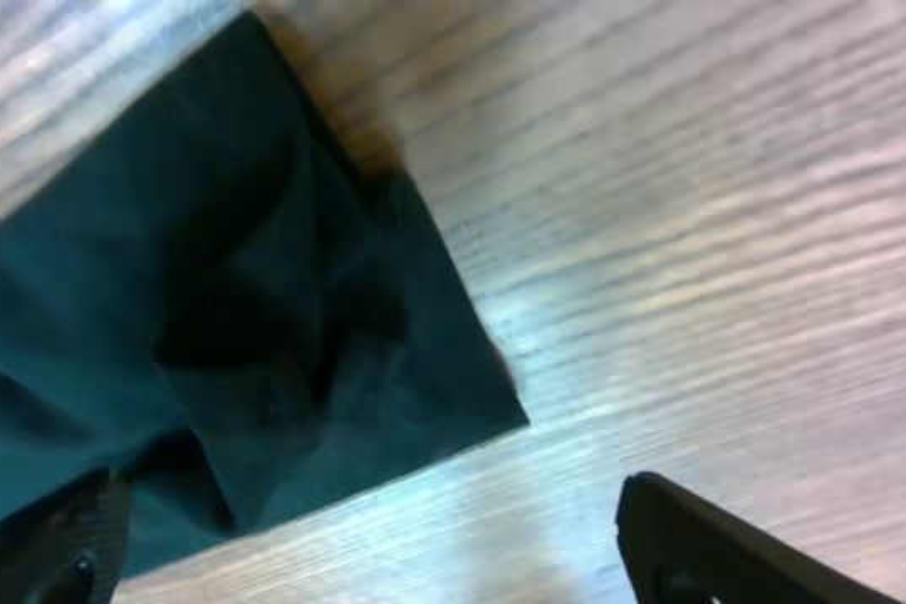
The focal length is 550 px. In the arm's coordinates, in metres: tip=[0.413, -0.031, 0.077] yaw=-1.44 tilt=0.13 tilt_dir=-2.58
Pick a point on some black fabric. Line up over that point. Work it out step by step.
Black fabric: at (203, 328)
Where the gripper would land: (359, 283)
Error right in the picture ≈ -0.047 m
Error up in the picture ≈ -0.014 m
Picture right, in the arm's axes = (cos(yaw), sin(yaw)) = (cos(-1.44), sin(-1.44)) = (0.130, -0.991)
Picture up, in the arm's axes = (-sin(yaw), cos(yaw)) = (0.991, 0.130)
Move = error right * picture right + error up * picture up = -0.047 * (0.130, -0.991) + (-0.014) * (0.991, 0.130) = (-0.020, 0.045) m
Goal = tip + move = (0.413, -0.031) + (-0.020, 0.045) = (0.393, 0.014) m
Length of the move = sqrt((-0.020)^2 + 0.045^2) = 0.049 m
Lined up before the move (within 0.02 m)? 0.049 >= 0.02, so no
